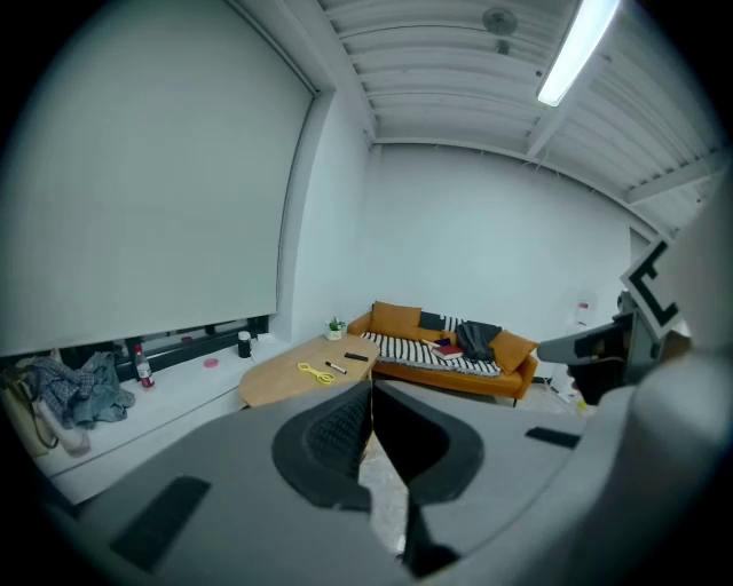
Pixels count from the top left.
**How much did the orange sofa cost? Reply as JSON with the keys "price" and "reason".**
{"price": null, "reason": "The sofa's price can't be told from a photo."}

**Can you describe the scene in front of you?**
I see a room with white walls, a large pale blind on the left and a lit tube light on the ceiling. An orange sofa with a striped cover stands by the far wall, near a wooden table holding yellow scissors, a few small dark items and a potted plant. Clothes and a bottle sit on a white ledge to the left, and the dark jaws of a gripper are in the foreground.

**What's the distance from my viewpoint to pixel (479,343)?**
1.51 meters

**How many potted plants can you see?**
Just one.

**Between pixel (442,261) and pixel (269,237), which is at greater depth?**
pixel (442,261)

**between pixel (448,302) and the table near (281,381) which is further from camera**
pixel (448,302)

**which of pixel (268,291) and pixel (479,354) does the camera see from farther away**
pixel (479,354)

